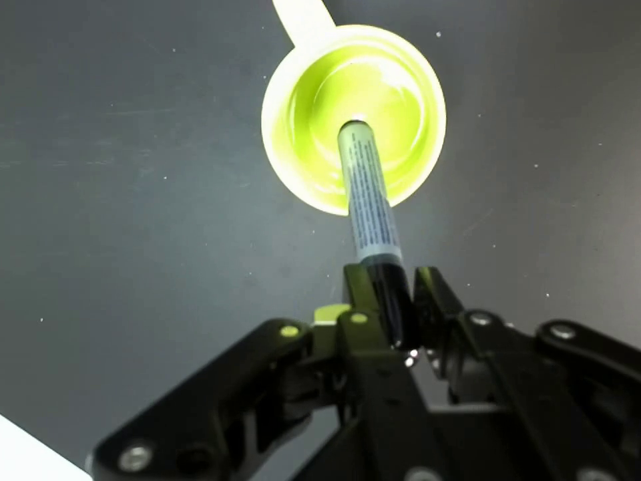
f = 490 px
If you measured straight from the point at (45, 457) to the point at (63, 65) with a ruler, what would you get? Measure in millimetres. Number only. 374
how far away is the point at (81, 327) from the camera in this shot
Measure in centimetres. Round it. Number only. 42
